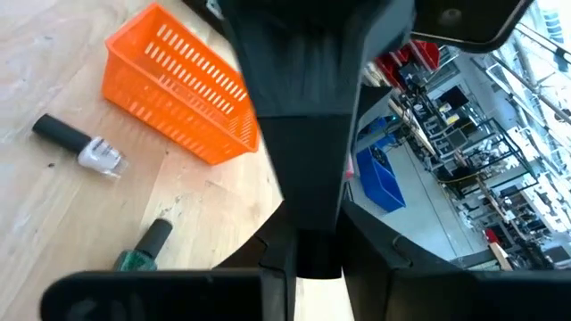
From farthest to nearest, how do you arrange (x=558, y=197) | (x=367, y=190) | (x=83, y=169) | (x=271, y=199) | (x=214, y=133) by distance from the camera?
(x=558, y=197), (x=367, y=190), (x=271, y=199), (x=214, y=133), (x=83, y=169)

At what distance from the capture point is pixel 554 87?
4223 mm

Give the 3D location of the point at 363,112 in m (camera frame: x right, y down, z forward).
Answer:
(0.032, -0.021, 0.121)

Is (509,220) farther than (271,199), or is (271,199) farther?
(509,220)

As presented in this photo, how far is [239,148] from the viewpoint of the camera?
0.28 metres

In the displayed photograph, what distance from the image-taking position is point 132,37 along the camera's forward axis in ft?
0.84

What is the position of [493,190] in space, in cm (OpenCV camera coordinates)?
(352.7, 47.3, 488.5)

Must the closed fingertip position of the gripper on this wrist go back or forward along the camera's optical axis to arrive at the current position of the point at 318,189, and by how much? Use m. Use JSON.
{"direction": "back", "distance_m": 0.036}

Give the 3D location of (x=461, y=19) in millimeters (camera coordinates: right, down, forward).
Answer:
(80, -66, 132)

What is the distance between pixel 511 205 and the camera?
15.437ft

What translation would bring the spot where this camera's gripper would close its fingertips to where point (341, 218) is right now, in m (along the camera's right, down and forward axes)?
(0.007, -0.001, -0.016)

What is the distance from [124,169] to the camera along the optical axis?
0.758 feet

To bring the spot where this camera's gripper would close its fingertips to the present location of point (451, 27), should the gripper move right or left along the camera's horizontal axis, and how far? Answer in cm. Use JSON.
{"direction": "right", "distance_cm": 6.8}

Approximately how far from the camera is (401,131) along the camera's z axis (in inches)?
118.15

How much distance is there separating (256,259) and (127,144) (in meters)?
0.23

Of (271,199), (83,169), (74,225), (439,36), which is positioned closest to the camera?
(439,36)

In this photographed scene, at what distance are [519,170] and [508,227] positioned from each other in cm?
95.5

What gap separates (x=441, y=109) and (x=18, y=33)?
18.307ft

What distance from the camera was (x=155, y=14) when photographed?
0.29 meters

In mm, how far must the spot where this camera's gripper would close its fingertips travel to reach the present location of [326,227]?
25

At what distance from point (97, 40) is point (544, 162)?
6.04 meters

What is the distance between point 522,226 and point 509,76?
2.42 m

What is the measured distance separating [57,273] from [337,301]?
0.29m

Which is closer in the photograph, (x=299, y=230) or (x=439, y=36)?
(x=299, y=230)

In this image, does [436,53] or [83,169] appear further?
[436,53]

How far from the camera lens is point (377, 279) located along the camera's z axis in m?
0.07

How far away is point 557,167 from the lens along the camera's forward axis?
14.554 feet
